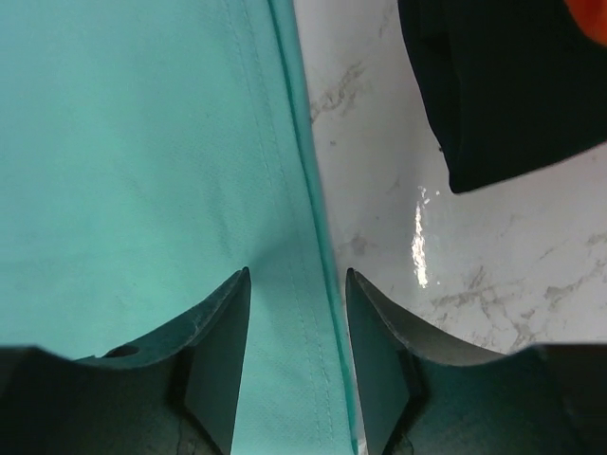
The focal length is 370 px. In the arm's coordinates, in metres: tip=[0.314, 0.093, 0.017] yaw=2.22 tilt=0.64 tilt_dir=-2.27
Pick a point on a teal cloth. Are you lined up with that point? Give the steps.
Teal cloth: at (156, 152)
Spot straight below the gripper: (299, 274)
Offset right in the image ≈ -0.058 m
Offset up in the image ≈ 0.050 m
Image right, in the arm's axes = (cos(yaw), sin(yaw)) = (cos(2.22), sin(2.22)) = (-0.605, 0.797)
Image up, in the arm's axes = (-sin(yaw), cos(yaw)) = (-0.797, -0.605)
Move = offset right × image right + offset up × image up = -0.058 × (-0.605, 0.797) + 0.050 × (-0.797, -0.605) = (-0.005, -0.076) m
Goal = tip + move = (0.314, 0.093) + (-0.005, -0.076) = (0.309, 0.017) m
Length of the move = √((-0.005)² + (-0.076)²) = 0.076 m
Lined up (within 0.02 m)? 0.076 ≥ 0.02, so no
